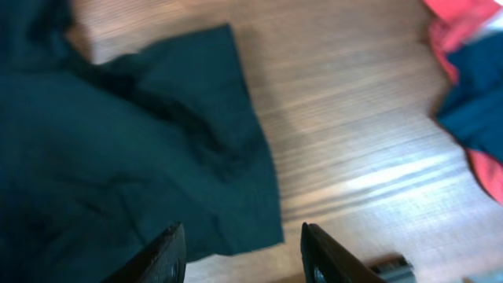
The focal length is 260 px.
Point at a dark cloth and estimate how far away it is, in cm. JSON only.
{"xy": [470, 113], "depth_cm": 26.5}
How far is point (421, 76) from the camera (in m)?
0.278
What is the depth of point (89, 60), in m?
0.262
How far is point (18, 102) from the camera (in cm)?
26.0
